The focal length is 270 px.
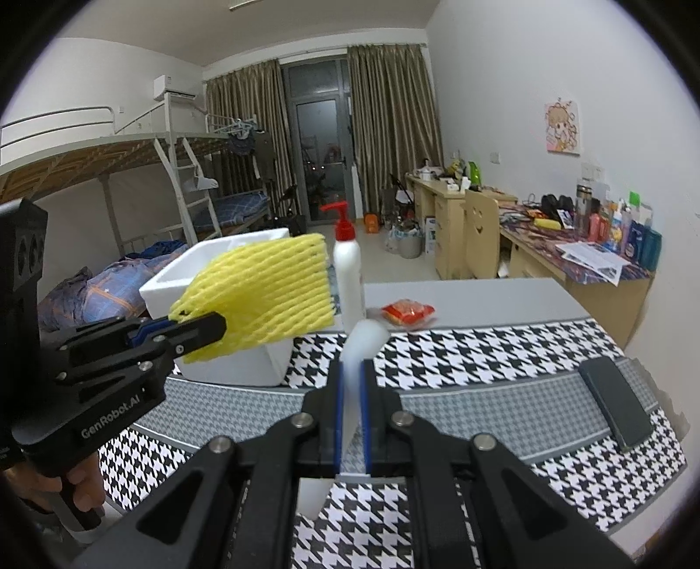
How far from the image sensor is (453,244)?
174.6 centimetres

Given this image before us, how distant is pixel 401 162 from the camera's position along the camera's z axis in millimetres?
3310

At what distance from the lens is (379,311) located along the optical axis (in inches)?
18.22

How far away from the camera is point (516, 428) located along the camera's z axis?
229 millimetres

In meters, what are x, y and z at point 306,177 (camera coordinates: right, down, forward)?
(-0.653, -1.783, 3.663)

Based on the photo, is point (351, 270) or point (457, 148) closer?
point (351, 270)

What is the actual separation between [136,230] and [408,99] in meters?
3.70

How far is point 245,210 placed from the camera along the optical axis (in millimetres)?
2989

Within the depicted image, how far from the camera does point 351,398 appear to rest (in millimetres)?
117

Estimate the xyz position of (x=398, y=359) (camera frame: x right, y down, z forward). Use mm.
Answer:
(65, 84, 357)

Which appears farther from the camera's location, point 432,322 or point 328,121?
point 328,121

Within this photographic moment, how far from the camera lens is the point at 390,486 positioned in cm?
20.2

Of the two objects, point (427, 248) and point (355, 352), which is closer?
point (355, 352)

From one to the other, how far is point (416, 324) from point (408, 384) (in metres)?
0.12

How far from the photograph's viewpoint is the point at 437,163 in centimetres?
322.7

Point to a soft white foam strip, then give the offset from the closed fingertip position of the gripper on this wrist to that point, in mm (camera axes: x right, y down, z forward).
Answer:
(361, 350), offset (4, -12, -5)

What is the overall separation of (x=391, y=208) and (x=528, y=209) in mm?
2276

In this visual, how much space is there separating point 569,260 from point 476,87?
2.16 metres
